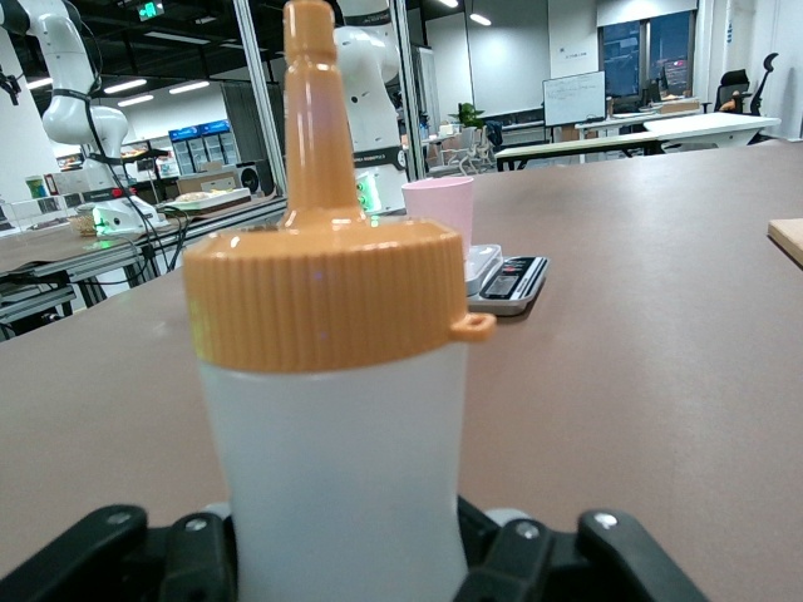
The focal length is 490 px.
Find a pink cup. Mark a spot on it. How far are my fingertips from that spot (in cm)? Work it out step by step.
Where the fingertips would meet: pixel (372, 479), depth ≈ 16.4 cm
Pink cup: pixel (444, 200), depth ≈ 48.4 cm
Ahead = object depth − fingertip depth = 48.4 − 16.4 = 32.0 cm
Right of the fingertips ≈ 5.1 cm
Down from the fingertips ≈ -16.2 cm
Total distance = √(ahead² + right² + down²) = √(32.0² + 5.1² + (-16.2)²) = 36.2 cm
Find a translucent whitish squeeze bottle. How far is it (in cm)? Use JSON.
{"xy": [333, 326], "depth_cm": 7.9}
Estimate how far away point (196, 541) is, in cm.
10.5
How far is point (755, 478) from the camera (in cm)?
22.8
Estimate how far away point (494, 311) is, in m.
0.46
